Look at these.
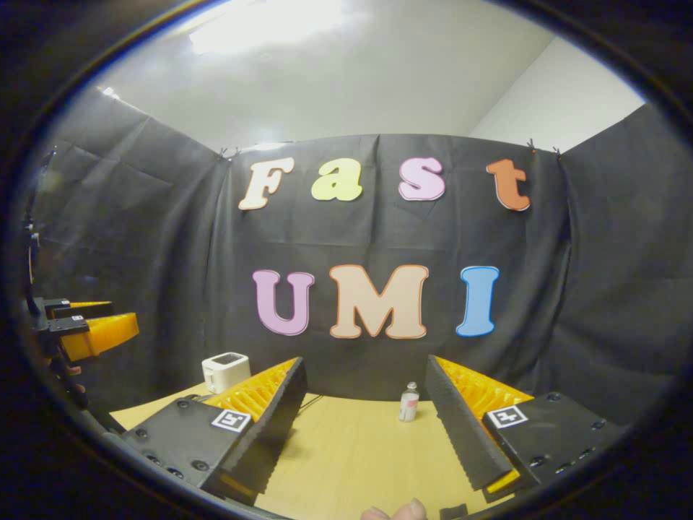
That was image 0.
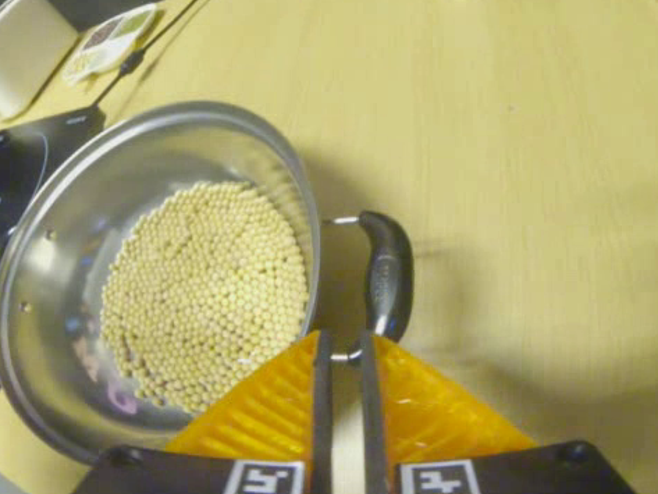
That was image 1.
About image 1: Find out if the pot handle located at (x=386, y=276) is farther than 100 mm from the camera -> yes
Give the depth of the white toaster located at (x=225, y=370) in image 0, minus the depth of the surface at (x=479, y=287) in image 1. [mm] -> 454
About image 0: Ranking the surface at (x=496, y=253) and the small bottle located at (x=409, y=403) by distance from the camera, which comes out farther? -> surface at (x=496, y=253)
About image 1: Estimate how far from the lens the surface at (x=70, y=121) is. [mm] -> 408
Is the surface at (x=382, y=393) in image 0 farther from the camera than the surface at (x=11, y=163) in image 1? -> yes
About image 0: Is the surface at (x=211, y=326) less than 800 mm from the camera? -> no
